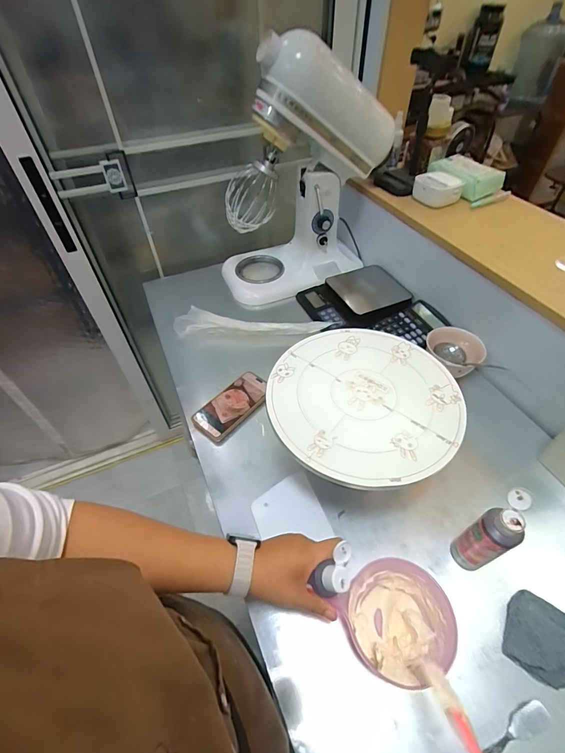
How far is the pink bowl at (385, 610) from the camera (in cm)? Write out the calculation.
Edges: (363, 567), (445, 673)
Real size ≈ 16.6 cm
Apparent size = √((445 - 363)² + (673 - 567)²) = 134 px
Focal length ≈ 350 px
Distance from the camera = focal length × real size / apparent size = 350 × 16.6 / 134 = 43.4 cm
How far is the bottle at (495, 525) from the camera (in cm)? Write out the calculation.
Edges: (453, 560), (531, 498)
Real size ≈ 13.1 cm
Apparent size = √((531 - 453)² + (560 - 498)²) = 100 px
Distance from the camera = focal length × real size / apparent size = 350 × 13.1 / 100 = 45.9 cm
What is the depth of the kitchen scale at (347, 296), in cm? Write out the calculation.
Edges: (313, 320), (394, 278)
Real size ≈ 22.8 cm
Apparent size = √((394 - 313)² + (320 - 278)²) = 91 px
Distance from the camera = focal length × real size / apparent size = 350 × 22.8 / 91 = 87.7 cm
